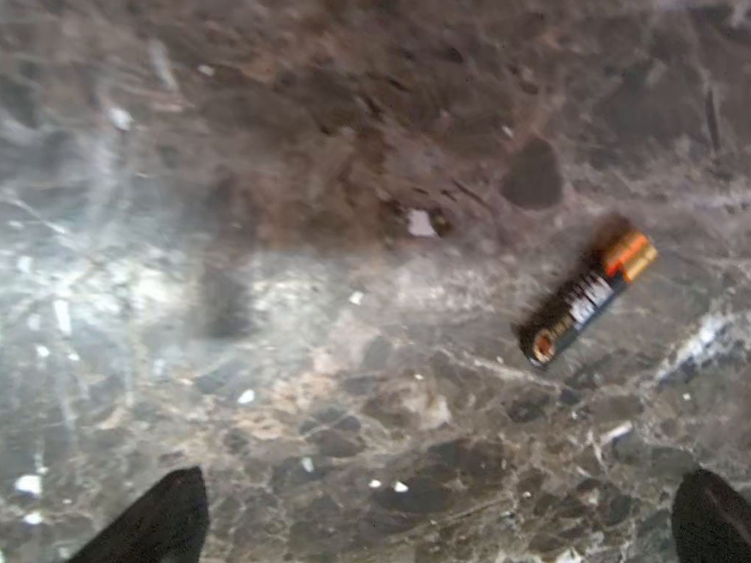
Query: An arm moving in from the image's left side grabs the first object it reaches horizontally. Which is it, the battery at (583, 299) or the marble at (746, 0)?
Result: The battery.
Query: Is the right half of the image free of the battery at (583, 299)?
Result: No.
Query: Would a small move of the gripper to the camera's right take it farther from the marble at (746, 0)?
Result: No.
